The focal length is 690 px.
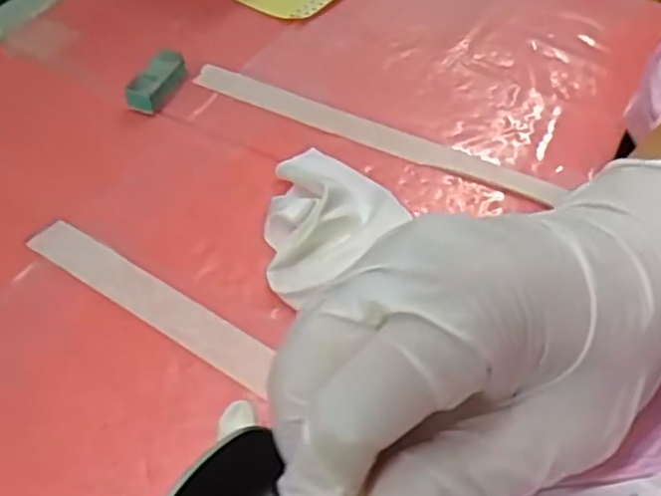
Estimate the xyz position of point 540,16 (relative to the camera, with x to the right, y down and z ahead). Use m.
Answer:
(0.136, -0.150, 0.446)

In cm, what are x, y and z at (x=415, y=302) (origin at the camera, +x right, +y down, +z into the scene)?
(1.9, 1.2, 15.4)

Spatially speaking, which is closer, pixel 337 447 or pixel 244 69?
pixel 337 447

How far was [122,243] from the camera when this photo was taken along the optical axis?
305 mm

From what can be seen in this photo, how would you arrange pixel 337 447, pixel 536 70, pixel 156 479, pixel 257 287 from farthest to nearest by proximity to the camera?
pixel 536 70 → pixel 257 287 → pixel 156 479 → pixel 337 447

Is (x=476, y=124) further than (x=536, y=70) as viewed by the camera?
No

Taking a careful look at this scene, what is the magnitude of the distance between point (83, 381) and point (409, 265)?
16.0cm

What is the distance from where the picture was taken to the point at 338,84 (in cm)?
38.7

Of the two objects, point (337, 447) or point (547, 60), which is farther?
point (547, 60)

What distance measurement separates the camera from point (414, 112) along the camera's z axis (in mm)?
375

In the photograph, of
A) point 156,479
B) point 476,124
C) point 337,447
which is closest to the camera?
point 337,447

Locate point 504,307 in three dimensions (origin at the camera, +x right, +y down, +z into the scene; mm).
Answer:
(38, 13, 150)

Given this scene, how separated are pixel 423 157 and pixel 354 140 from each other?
3.7cm

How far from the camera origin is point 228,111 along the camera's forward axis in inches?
14.59

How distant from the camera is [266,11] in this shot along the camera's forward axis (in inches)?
17.12

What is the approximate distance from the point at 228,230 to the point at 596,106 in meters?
0.22

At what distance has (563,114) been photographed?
38.3cm

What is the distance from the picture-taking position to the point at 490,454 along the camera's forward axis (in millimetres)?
161

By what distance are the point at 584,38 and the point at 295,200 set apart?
243mm

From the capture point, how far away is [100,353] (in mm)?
273

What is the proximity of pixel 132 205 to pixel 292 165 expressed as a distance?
78 millimetres

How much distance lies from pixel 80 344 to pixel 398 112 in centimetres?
20.2

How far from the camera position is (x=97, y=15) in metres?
0.41
